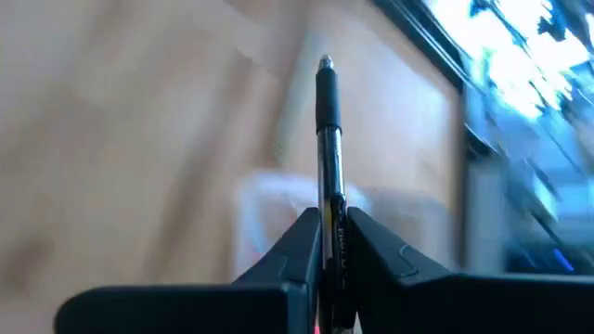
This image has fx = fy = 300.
to point at the black pen at (x=327, y=139) how must the gripper move in left right and up down
(in centimetres)
Answer:
Left by 0.2 cm, up by 2.8 cm
In the approach direction, what's the distance between the fingertips and the black pen at (x=327, y=139) in centimetres?
Answer:
Approximately 0.7 cm
